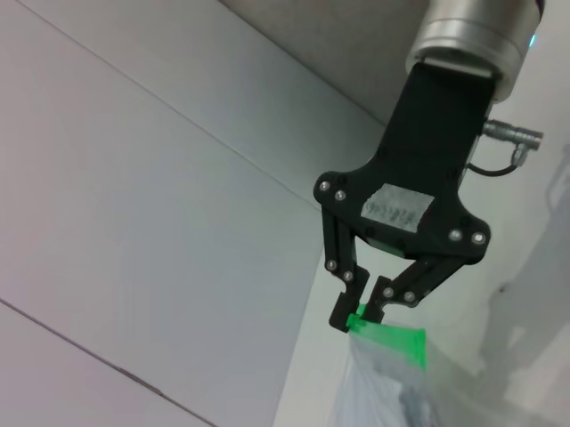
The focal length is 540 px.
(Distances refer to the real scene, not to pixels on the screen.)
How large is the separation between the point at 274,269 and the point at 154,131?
0.772 feet

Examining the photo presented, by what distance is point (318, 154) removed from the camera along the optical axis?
2.948 feet

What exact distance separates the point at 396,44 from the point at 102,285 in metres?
0.675

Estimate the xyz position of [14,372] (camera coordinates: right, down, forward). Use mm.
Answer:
(-225, 134, 467)

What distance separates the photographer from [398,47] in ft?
3.166

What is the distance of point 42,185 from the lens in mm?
566

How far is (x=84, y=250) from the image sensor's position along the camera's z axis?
21.98 inches

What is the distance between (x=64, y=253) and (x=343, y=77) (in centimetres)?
65.6

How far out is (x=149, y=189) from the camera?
0.646m

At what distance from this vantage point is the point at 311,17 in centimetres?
94.1

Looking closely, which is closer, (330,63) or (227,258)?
(227,258)

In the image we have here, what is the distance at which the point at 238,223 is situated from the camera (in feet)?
2.321

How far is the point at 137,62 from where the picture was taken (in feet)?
2.411

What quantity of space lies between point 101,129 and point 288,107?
35.6 cm

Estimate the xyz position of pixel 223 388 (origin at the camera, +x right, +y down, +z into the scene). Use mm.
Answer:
(-59, 182, 573)

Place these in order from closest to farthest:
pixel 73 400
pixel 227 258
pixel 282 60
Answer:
1. pixel 73 400
2. pixel 227 258
3. pixel 282 60

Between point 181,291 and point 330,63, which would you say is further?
point 330,63

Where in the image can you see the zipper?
(392, 342)
